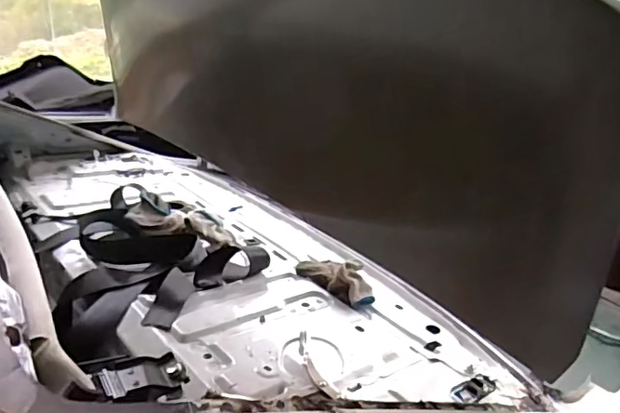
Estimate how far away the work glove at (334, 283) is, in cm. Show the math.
Edges: (303, 261), (373, 303)
Physical size ~ 13.6 cm
Size in the image = sqrt((373 - 303)**2 + (303 - 261)**2) = 82 px
Focal length ~ 530 px
Depth = focal length * physical size / size in the image = 530 * 13.6 / 82 = 87.9 cm
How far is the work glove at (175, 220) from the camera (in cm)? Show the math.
Edges: (127, 210), (237, 244)
Physical size ~ 21.6 cm
Size in the image = sqrt((237 - 127)**2 + (244 - 210)**2) = 115 px
Depth = focal length * physical size / size in the image = 530 * 21.6 / 115 = 99.5 cm
